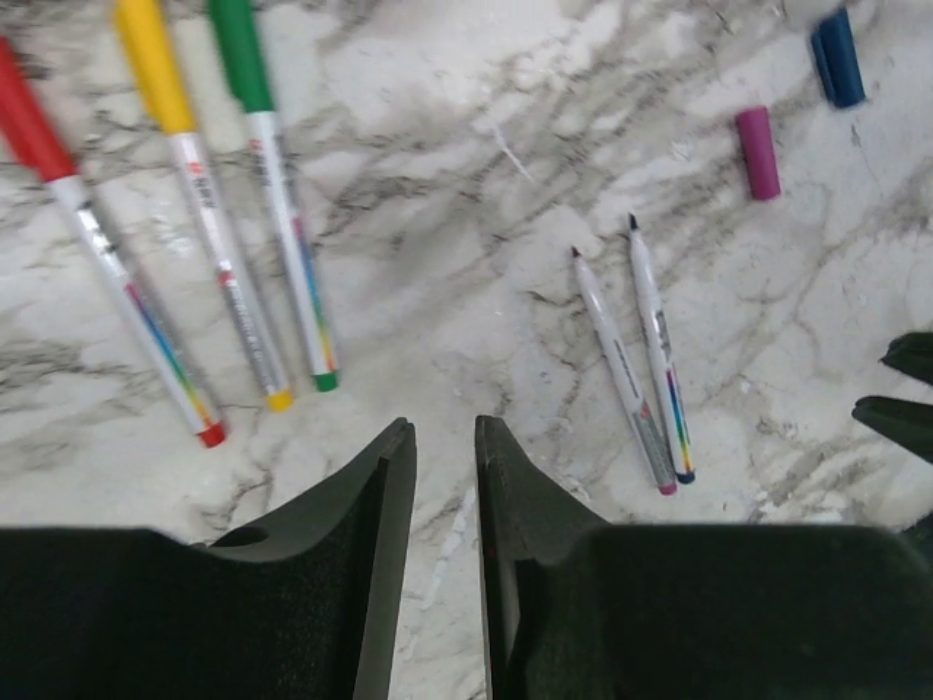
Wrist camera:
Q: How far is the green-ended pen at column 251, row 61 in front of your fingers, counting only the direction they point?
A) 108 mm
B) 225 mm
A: A
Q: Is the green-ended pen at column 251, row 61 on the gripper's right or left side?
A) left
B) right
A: A
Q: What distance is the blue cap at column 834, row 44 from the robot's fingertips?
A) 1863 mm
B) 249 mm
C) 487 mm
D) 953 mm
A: B
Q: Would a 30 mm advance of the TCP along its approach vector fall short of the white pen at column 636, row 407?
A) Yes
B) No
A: A
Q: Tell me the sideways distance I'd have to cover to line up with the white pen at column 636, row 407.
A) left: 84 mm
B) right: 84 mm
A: B
